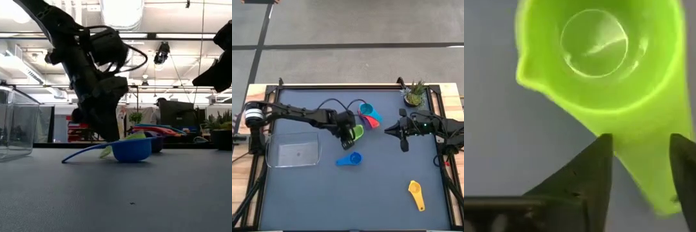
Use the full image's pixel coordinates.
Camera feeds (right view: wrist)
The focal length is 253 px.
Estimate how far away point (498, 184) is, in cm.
11.9
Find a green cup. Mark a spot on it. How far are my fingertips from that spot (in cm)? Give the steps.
Where the fingertips would meet: pixel (642, 144), depth ≈ 11.0 cm
Green cup: pixel (600, 50), depth ≈ 12.7 cm
Forward = object depth − fingertip depth = 12.7 − 11.0 = 1.7 cm
Right of the fingertips ≈ -1.9 cm
Down from the fingertips ≈ -4.4 cm
Total distance = √(forward² + right² + down²) = √(1.7² + (-1.9)² + (-4.4)²) = 5.1 cm
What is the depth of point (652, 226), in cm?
13.4
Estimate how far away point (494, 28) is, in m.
0.122
